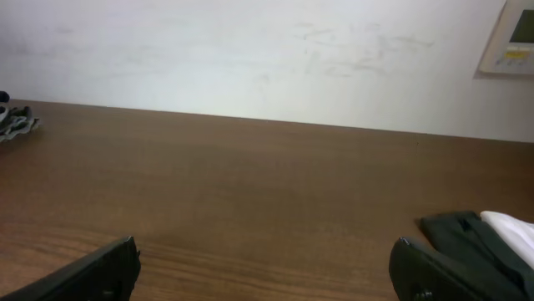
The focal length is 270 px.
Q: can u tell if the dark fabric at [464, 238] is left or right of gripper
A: right
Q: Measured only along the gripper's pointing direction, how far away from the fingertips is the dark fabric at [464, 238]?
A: 16.8 cm
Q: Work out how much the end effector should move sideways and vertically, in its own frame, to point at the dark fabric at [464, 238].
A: right: 22.9 cm and down: 15.0 cm
